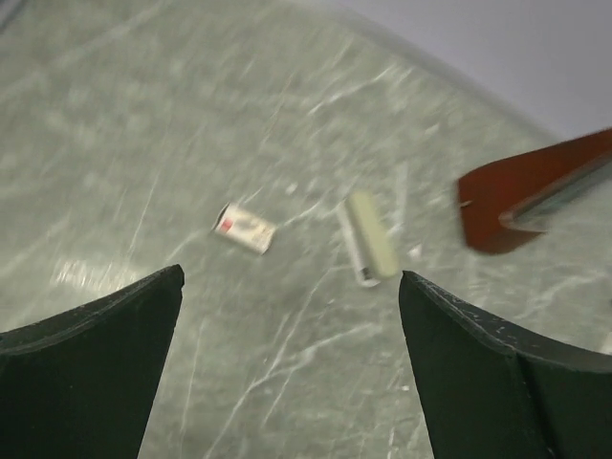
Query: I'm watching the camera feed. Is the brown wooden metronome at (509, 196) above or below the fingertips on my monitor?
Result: Above.
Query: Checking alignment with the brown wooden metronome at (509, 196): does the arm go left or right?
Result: Right.
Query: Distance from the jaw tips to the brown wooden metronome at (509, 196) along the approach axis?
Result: Around 241 mm.
